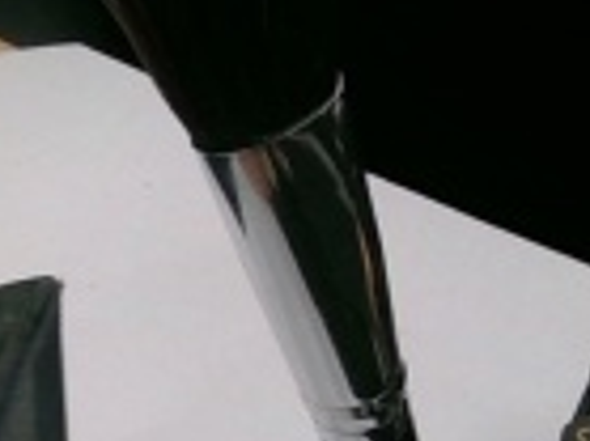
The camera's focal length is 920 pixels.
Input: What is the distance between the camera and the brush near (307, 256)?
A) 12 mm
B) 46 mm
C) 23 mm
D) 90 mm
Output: D) 90 mm
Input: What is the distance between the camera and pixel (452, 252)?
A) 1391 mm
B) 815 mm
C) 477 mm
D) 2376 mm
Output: C) 477 mm
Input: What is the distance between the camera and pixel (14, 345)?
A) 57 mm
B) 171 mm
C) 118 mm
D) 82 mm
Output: D) 82 mm
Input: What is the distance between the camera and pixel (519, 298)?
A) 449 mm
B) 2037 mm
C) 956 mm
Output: A) 449 mm
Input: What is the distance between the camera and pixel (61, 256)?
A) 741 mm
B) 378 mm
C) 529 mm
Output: B) 378 mm
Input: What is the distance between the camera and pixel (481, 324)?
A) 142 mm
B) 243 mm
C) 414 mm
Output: C) 414 mm
